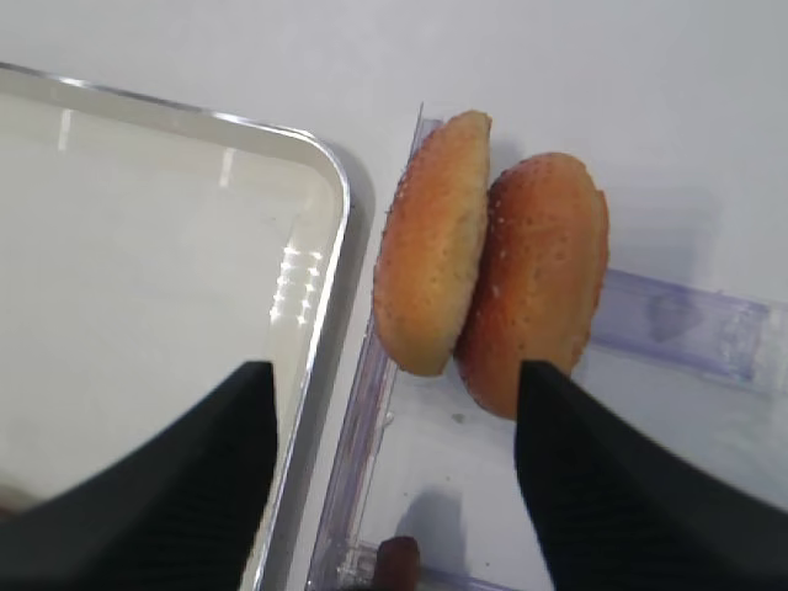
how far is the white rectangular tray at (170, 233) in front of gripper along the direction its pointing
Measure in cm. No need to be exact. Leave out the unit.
16
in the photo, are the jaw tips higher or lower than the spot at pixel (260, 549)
Higher
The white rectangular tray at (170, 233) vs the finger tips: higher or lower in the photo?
Higher
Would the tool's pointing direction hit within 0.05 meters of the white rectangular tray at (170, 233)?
No
